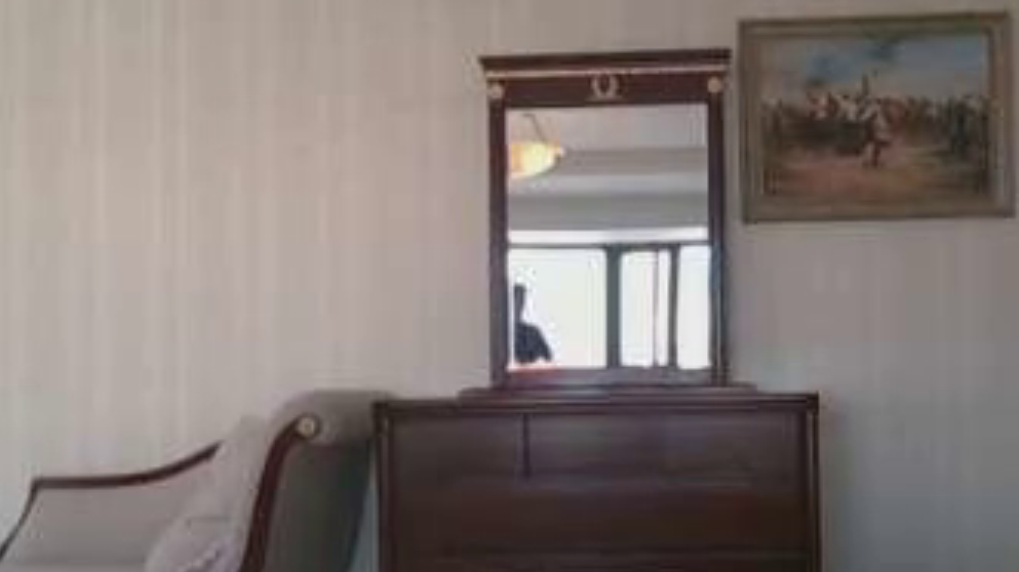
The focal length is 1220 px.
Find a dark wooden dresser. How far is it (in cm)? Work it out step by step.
Position in the image: (663, 487)
Endpoints: (381, 504), (815, 494)
Size in pixels = √((815 - 381)² + (504 - 494)²) = 434 px
Real size ≈ 111.5 cm
Depth = focal length · real size / size in pixels = 1220 · 111.5 / 434 = 313.4 cm
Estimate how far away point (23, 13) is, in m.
3.68
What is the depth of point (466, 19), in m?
3.63
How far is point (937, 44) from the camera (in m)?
3.56
